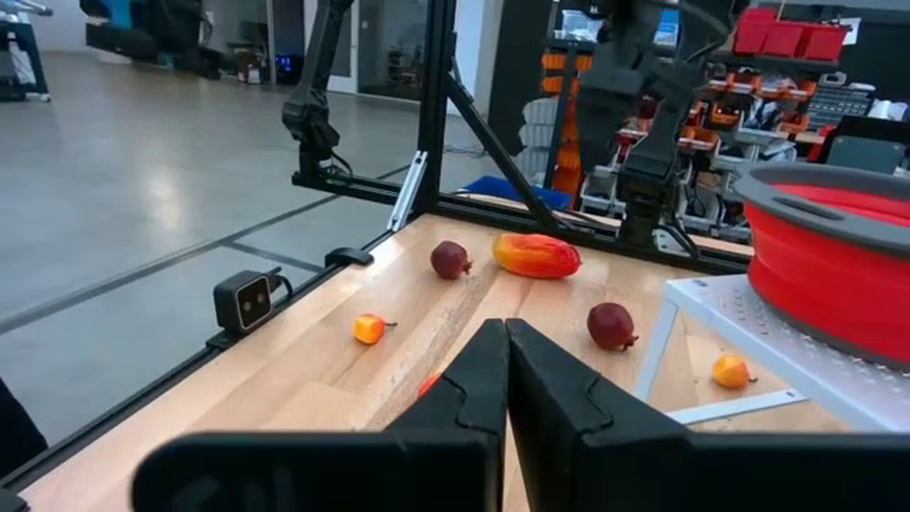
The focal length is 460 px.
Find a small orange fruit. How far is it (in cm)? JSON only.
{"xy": [731, 370], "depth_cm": 44.0}
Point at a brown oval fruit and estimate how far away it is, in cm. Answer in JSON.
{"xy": [450, 262], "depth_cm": 58.7}
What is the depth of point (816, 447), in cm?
3.4
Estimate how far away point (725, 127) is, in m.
2.131
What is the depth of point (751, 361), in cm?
49.1
